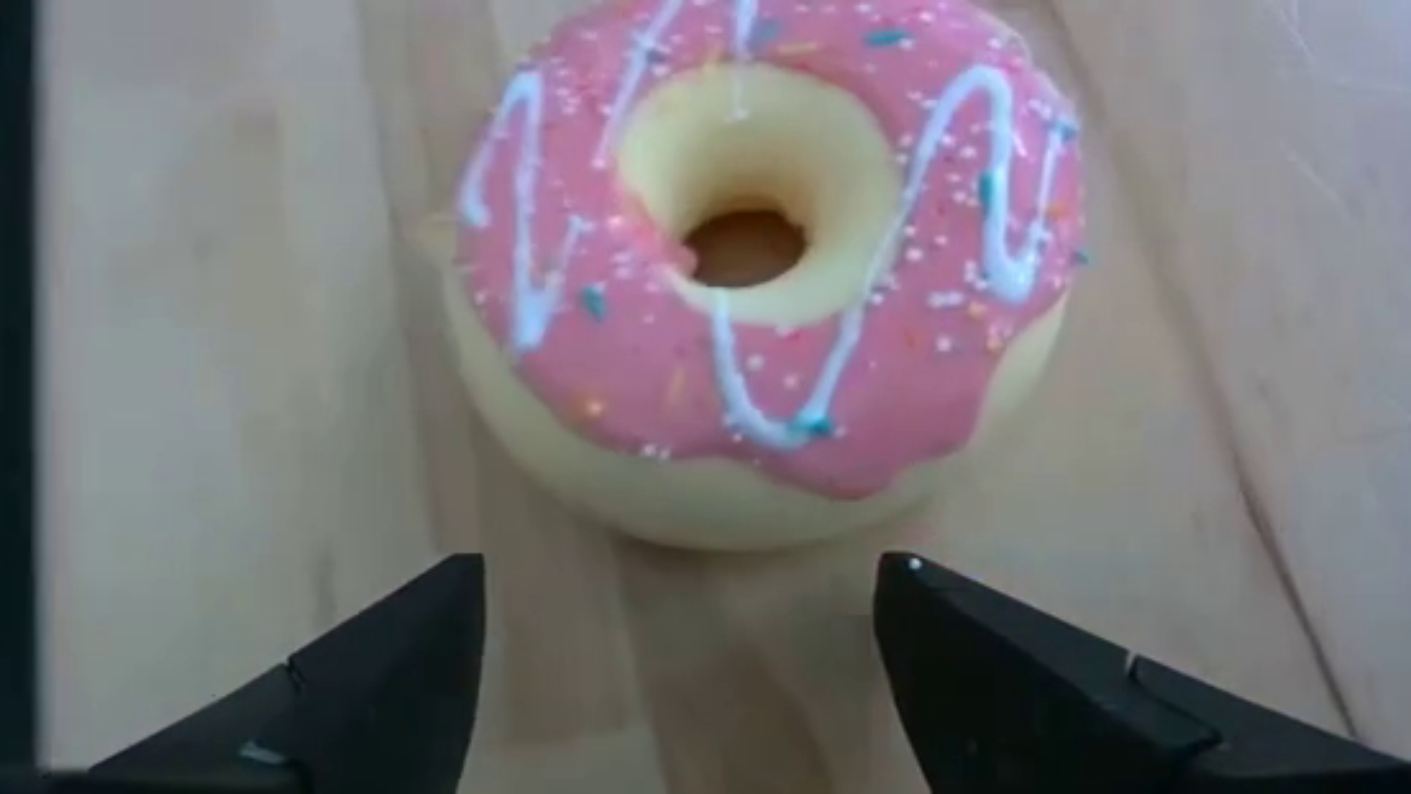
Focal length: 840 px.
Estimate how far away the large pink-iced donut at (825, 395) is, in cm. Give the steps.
Physical size ≈ 7.3 cm
Opposite edges: (457, 251), (1081, 251)
Size in pixels = 1081 − 457 = 624 px
Distance from the camera = focal length × physical size / size in pixels = 840 × 7.3 / 624 = 9.8 cm
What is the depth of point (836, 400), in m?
0.09
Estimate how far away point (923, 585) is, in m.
0.09
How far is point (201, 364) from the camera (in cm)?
14.4
